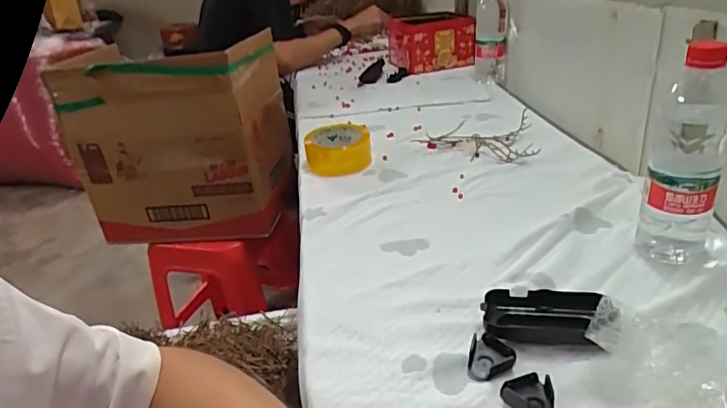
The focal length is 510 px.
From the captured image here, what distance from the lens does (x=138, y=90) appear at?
1.123 metres

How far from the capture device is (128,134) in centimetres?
116.0

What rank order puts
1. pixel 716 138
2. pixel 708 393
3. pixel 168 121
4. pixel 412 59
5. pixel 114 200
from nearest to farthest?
pixel 708 393 → pixel 716 138 → pixel 168 121 → pixel 114 200 → pixel 412 59

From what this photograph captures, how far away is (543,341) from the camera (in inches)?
17.09

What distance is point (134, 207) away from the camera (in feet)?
4.116

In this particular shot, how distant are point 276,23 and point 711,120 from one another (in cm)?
134.2

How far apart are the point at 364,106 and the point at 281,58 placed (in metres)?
0.514

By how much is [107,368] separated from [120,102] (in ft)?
3.161

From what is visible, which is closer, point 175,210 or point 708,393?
point 708,393

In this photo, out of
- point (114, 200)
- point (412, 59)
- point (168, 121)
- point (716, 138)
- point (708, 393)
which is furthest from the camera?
point (412, 59)

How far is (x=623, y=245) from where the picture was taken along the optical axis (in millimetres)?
574

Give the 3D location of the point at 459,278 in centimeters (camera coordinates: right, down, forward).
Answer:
(10.1, 7.9, 54.1)

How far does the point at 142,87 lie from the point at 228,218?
0.348 meters

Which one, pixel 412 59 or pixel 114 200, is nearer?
pixel 114 200

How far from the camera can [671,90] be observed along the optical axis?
19.24 inches

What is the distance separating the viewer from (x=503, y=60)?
1.175 metres

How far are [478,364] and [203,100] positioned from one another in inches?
34.74

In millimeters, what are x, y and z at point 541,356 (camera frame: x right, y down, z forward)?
(150, 129, 432)

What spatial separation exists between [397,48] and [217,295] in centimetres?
91.3

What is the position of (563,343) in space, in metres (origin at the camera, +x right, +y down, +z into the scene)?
(0.168, 0.117, 0.430)

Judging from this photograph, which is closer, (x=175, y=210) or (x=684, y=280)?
(x=684, y=280)

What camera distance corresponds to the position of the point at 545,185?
27.72 inches

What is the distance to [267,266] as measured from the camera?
1.787 meters
